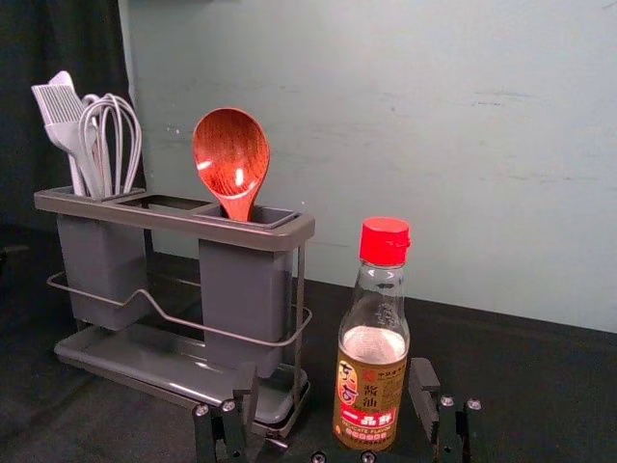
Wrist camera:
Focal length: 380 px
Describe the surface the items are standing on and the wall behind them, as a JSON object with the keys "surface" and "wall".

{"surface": "black", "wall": "pale grey-green"}

Along the viewing direction, how far away is the bottle near <373, 352>? Answer in centimeters.

24.4

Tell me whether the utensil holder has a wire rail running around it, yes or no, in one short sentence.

Yes, a wire rail runs around the holder.

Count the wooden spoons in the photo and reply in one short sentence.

There is one wooden spoon.

Please report the distance between the lens and point <405, 449>. Answer in centimeters.

28.8

